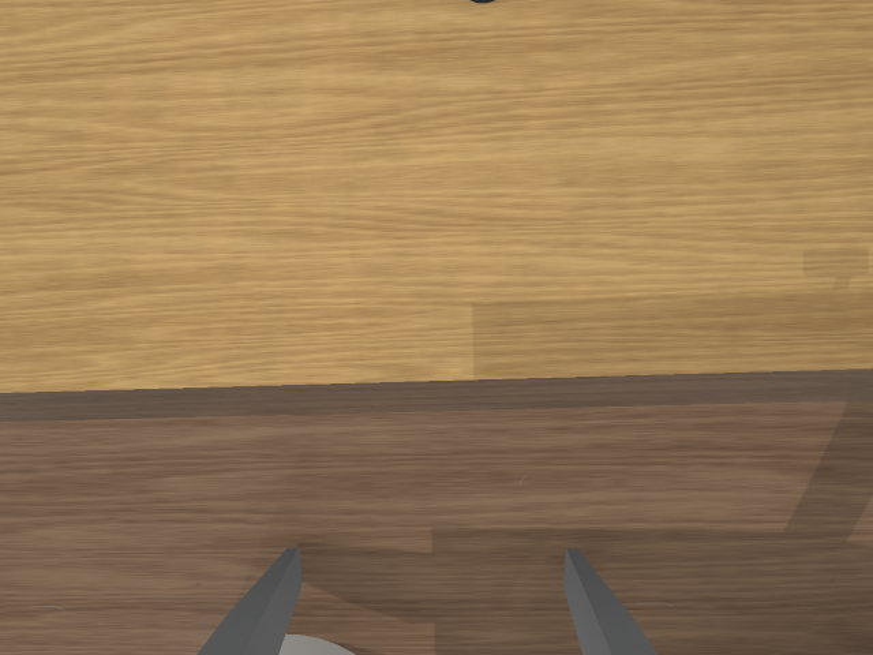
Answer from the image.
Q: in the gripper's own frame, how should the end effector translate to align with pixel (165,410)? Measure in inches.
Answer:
left: 3.3 inches and up: 1.8 inches
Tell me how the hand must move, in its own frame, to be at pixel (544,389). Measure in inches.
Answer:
right: 1.4 inches, up: 2.0 inches and forward: 0.6 inches
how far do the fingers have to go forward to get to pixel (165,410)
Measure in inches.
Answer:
0.4 inches
